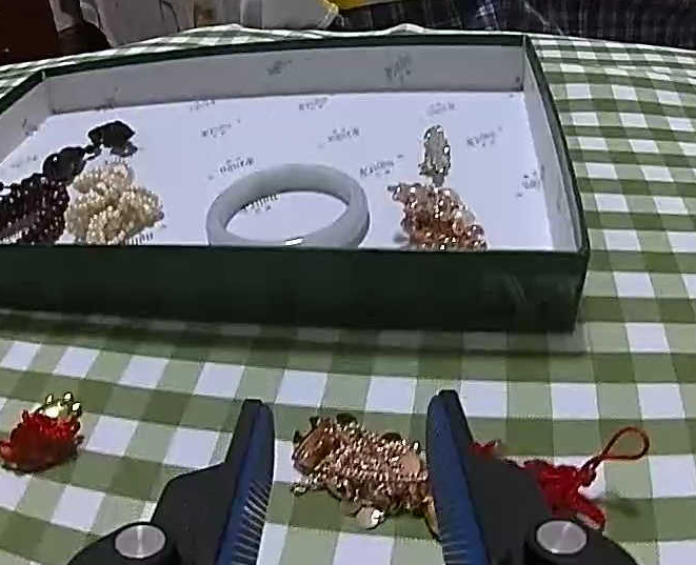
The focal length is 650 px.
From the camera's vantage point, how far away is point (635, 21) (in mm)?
766

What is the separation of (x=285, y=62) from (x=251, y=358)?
228mm

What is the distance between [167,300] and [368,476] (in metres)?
0.104

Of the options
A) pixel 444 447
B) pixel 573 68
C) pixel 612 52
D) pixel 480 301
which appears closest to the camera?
pixel 444 447

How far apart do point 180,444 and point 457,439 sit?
11.6 centimetres

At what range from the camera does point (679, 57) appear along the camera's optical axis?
46.6 cm

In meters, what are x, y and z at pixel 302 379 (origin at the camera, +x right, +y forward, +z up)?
(-0.015, 0.212, -0.032)

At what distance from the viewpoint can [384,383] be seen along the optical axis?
20.7cm

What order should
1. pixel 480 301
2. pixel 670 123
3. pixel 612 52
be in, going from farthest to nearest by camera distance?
pixel 612 52, pixel 670 123, pixel 480 301

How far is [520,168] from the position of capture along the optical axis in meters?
0.299

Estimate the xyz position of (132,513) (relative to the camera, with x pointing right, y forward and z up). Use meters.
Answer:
(-0.063, 0.175, -0.069)

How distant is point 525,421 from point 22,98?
380mm

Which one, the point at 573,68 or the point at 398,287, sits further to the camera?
the point at 573,68

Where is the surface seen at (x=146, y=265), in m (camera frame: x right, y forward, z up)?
(-0.071, 0.221, 0.006)

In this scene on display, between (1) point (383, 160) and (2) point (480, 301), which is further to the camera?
(1) point (383, 160)

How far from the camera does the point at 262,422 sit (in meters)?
0.116

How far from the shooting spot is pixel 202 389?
0.694 feet

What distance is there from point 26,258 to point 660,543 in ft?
0.777

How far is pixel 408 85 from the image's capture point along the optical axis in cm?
37.7

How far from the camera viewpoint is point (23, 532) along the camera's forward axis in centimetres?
16.9

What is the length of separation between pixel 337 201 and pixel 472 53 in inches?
5.65

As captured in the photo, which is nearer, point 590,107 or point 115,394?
point 115,394

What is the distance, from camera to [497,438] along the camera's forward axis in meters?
0.186
